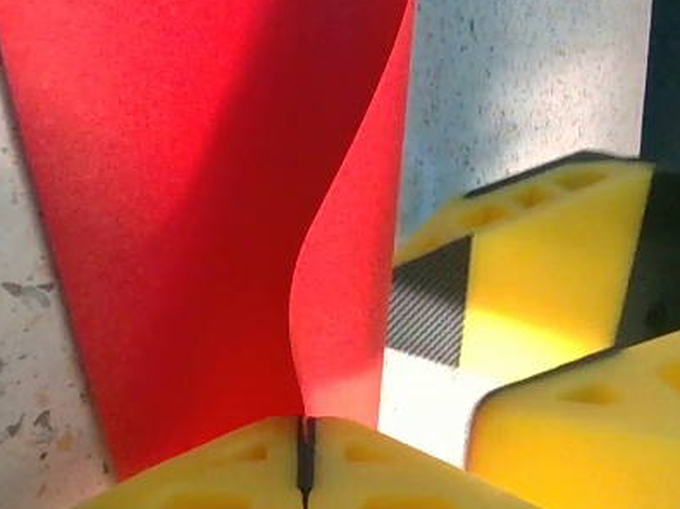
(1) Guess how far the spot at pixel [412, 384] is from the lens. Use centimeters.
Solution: 18.4 centimeters
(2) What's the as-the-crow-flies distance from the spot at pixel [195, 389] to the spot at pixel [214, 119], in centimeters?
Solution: 3.9 centimeters
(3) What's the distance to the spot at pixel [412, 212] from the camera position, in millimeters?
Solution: 169 millimeters
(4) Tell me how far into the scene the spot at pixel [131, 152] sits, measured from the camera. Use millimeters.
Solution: 83 millimeters
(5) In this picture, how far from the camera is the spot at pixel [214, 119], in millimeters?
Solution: 94 millimeters
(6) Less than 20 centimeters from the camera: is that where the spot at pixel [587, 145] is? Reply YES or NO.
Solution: NO
